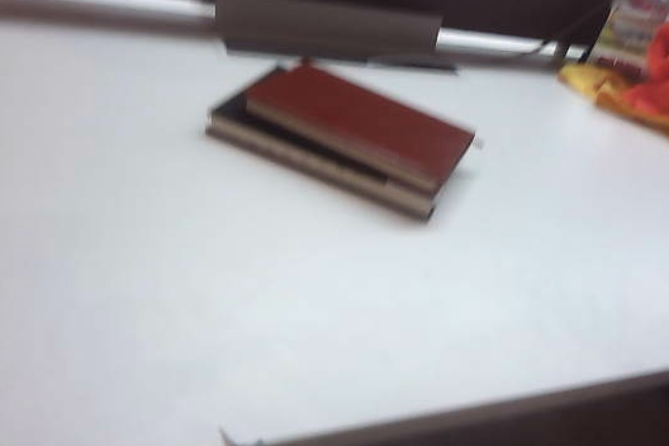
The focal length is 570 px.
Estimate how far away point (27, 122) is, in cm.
53.0
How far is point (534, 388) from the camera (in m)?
0.415
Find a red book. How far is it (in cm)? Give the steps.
Pixel: (359, 123)
Edge pixels: (262, 82), (455, 165)
Apparent span = √((455 − 262)² + (165 − 82)²) = 210 px
True span ≈ 22.0 cm
Distance from the camera = focal length × true span ÷ apparent span = 570 × 22.0 ÷ 210 = 59.7 cm
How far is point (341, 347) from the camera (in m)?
0.402
